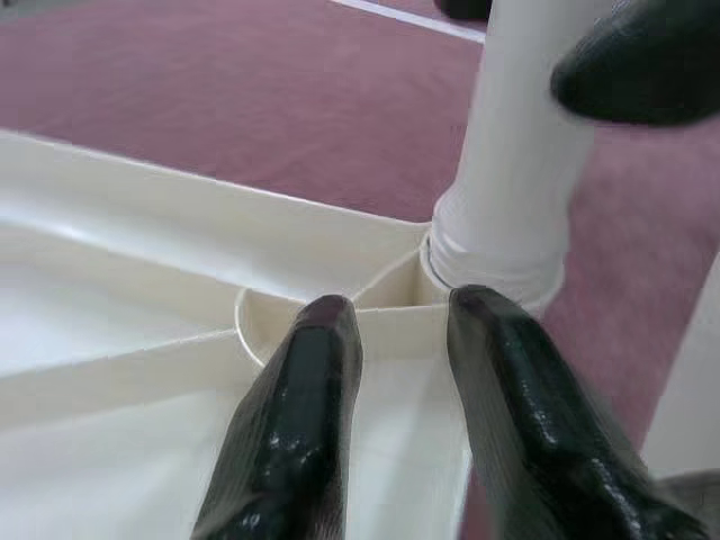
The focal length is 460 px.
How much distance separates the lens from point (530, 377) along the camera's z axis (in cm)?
6.4

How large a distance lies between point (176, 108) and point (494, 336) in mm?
349

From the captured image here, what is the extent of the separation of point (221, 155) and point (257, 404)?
26.9cm

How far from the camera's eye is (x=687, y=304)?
0.769 ft

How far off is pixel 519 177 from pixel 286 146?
8.58 inches

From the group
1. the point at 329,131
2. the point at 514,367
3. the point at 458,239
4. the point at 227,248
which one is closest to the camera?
the point at 514,367

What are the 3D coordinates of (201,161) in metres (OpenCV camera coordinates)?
(-0.105, -0.070, 0.297)

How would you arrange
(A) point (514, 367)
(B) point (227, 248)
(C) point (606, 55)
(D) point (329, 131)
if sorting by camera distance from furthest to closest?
(D) point (329, 131), (B) point (227, 248), (C) point (606, 55), (A) point (514, 367)

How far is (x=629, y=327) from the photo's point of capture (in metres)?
0.23

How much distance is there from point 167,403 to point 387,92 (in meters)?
0.31

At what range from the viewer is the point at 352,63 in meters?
0.43

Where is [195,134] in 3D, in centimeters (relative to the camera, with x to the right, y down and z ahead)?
(-11.9, -9.5, 32.1)

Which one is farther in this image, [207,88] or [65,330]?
[207,88]

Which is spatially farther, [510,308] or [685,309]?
[685,309]

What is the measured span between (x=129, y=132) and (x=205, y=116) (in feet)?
0.18

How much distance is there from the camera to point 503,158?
0.431 ft

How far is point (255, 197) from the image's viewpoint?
8.26 inches

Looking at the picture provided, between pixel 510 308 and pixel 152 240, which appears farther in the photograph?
pixel 152 240

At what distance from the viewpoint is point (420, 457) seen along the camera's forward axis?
151 mm

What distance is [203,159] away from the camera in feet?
0.98

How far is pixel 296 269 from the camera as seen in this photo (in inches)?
8.42

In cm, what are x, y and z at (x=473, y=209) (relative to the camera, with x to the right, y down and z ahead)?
(3.5, -1.9, 14.8)

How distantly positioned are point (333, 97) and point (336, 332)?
33.9 cm
